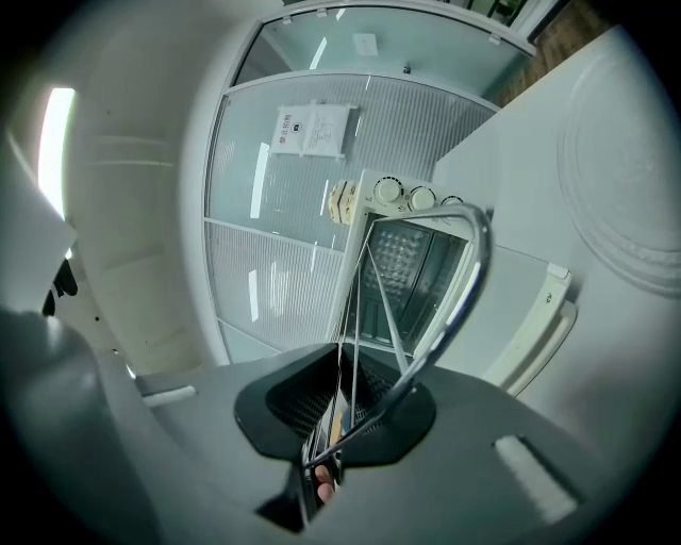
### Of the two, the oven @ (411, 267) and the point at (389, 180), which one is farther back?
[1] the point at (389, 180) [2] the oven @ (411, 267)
[2] the oven @ (411, 267)

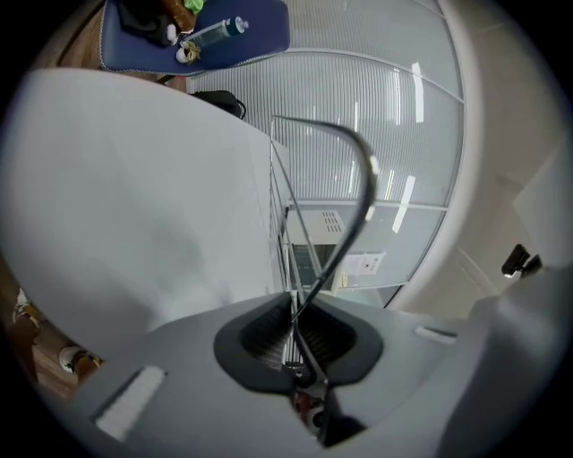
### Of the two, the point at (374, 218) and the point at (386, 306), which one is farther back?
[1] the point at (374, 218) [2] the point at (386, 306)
[2] the point at (386, 306)

